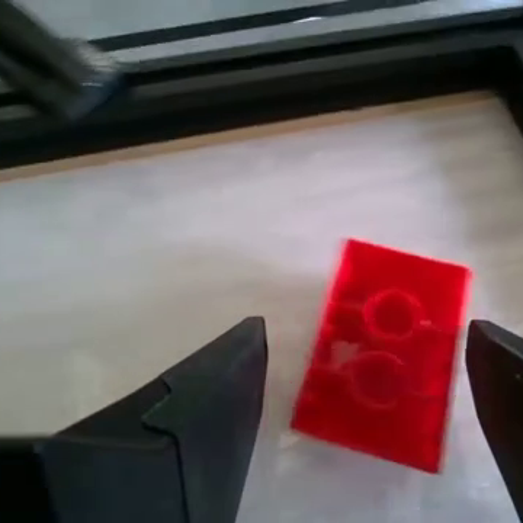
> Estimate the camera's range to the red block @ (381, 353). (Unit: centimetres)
The depth is 11.5 cm.
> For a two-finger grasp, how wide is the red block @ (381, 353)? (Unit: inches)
It's about 1.3 in across.
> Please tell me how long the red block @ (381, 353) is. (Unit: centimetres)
It comes to about 5.2 cm.
